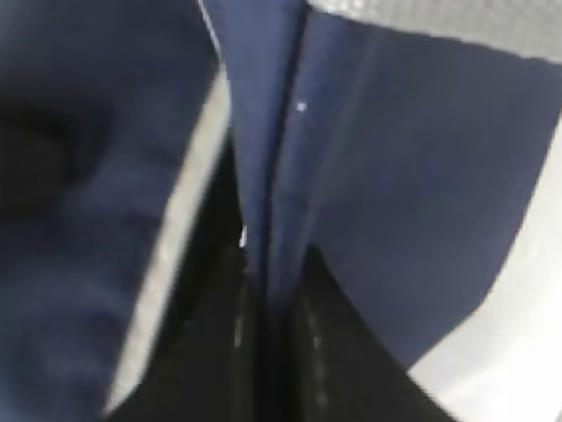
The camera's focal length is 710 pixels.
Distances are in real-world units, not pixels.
[INFO] point column 181, row 406 to point column 286, row 357 dist: 3 cm
[INFO] Distance (point column 314, row 409, point column 502, row 320): 26 cm
[INFO] point column 181, row 406 depth: 8 cm
